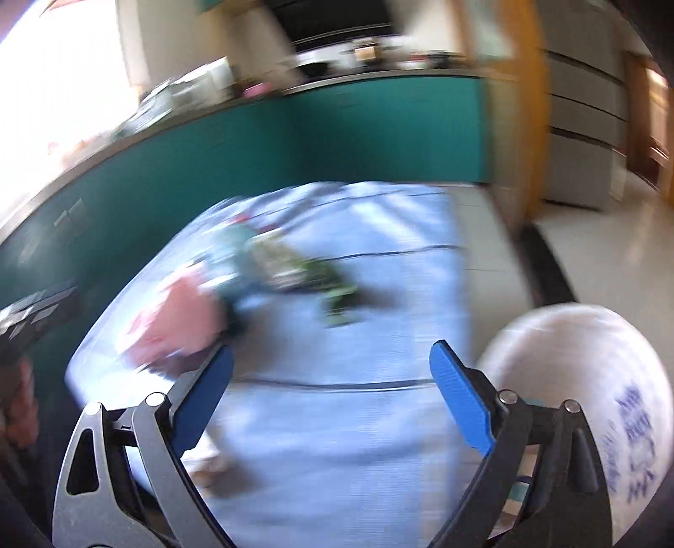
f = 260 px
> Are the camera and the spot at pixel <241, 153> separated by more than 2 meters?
no
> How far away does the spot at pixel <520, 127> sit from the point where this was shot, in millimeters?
The spot at pixel <520, 127> lies at roughly 761 millimeters from the camera.
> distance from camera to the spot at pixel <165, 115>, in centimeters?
The estimated depth of the spot at pixel <165, 115> from the camera is 74.0 centimeters.
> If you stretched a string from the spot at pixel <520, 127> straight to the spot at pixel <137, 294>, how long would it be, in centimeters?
The straight-line distance between the spot at pixel <520, 127> and the spot at pixel <137, 294> is 136.9 centimeters.
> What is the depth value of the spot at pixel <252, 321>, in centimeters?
The range from the camera to the spot at pixel <252, 321> is 24.3 centimeters.
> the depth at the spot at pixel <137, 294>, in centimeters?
Looking through the camera, the spot at pixel <137, 294> is about 33.5 centimeters away.
